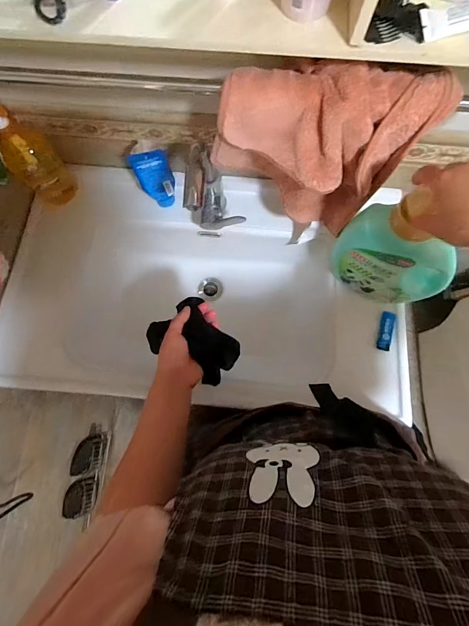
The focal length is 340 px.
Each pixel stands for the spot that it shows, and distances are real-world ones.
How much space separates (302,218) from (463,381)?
3.227 ft

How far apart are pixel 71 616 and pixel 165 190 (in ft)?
2.042

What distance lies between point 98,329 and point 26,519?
54.3 cm

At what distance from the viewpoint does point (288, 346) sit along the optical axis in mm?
718

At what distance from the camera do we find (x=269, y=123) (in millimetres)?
404

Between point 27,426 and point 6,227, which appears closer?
point 6,227

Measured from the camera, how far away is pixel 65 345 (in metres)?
0.706

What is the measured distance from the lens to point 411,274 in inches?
21.76

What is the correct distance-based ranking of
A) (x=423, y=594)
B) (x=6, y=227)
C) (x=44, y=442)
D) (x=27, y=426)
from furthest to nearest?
(x=44, y=442), (x=27, y=426), (x=6, y=227), (x=423, y=594)

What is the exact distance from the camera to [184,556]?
24.4 cm

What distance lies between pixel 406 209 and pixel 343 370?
0.341 metres

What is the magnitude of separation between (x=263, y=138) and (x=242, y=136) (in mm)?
27

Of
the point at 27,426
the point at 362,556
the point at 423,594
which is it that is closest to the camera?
the point at 423,594

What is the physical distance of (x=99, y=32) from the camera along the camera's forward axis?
0.312 m

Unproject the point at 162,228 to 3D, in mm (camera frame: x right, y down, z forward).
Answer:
(-165, -200, 754)

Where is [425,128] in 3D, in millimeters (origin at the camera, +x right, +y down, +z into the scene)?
(232, -226, 386)

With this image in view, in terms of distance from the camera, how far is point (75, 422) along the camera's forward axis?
1111 millimetres

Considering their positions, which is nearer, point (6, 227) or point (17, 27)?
point (17, 27)

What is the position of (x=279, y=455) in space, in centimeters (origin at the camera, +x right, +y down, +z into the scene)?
(4.0, 12.3, 31.8)

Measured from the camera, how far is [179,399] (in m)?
0.486

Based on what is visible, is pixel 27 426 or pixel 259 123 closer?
pixel 259 123

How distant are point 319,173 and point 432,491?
35.9 centimetres

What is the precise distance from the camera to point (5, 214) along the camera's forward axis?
0.649 metres
